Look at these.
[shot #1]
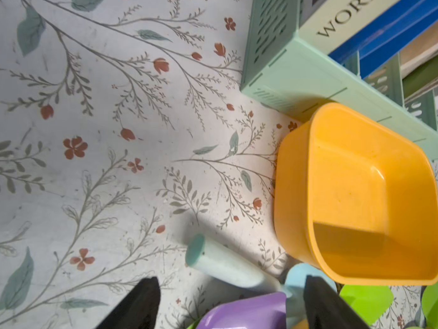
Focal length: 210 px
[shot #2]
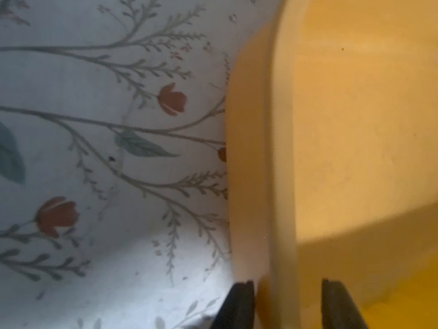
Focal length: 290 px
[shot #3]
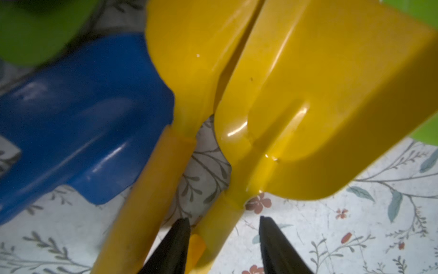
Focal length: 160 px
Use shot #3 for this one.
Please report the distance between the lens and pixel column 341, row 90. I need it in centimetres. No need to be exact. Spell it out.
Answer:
Six centimetres
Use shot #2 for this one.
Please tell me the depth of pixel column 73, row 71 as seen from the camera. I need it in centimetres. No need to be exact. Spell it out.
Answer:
Eleven centimetres
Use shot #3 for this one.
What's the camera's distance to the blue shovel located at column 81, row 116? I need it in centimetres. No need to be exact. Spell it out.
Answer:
Seven centimetres
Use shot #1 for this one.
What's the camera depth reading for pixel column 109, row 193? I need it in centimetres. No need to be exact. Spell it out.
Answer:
Eighteen centimetres
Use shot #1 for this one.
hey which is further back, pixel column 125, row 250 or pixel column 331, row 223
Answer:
Pixel column 331, row 223
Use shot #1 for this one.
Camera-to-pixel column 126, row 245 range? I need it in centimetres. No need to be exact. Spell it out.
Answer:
Seventeen centimetres
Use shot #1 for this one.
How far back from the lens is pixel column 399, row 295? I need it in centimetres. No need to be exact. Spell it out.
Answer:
Thirty centimetres
